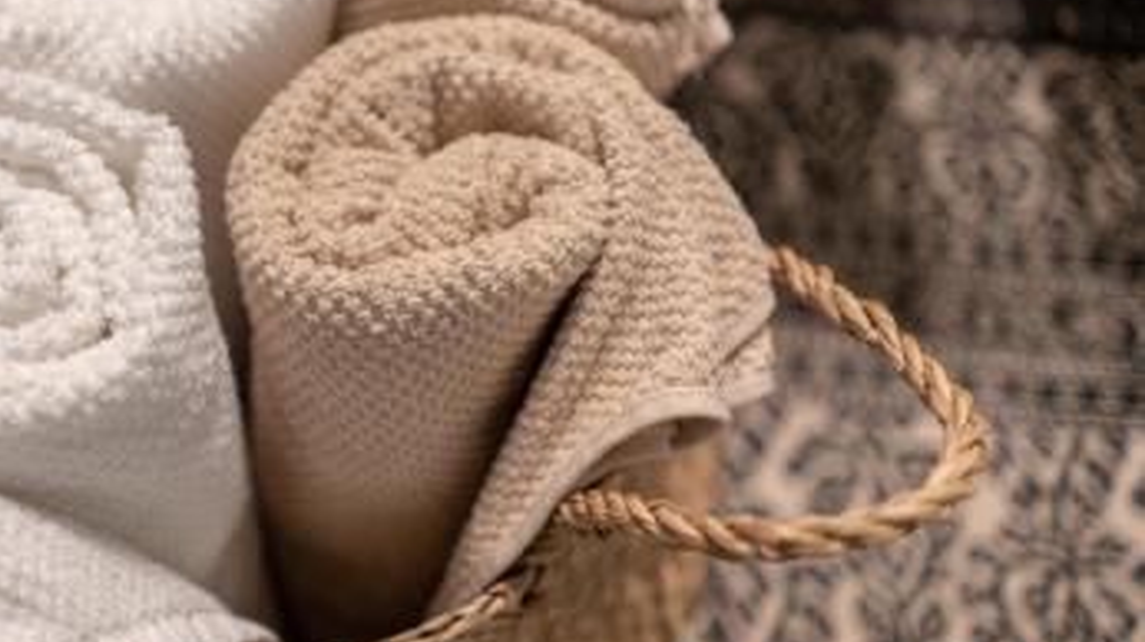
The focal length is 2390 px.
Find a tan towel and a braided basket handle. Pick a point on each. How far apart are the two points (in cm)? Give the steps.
Tan towel: pixel (474, 309), depth: about 67.1 cm
Braided basket handle: pixel (819, 524), depth: about 65.2 cm
Gap across the image: about 11.0 cm
Depth gap = 67.1 - 65.2 = 1.9 cm
Straight-line distance = sqrt(gap across the image^2 + depth gap^2) = sqrt(11.0^2 + 1.9^2) = 11.2 cm
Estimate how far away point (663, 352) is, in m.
0.686
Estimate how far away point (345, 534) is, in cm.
78.4
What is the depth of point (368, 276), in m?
0.671
